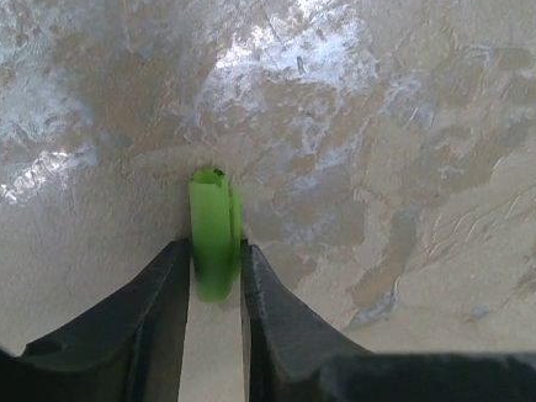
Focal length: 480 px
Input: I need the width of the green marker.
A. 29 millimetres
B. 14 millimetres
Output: B. 14 millimetres
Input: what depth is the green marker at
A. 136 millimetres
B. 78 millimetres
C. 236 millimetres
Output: A. 136 millimetres
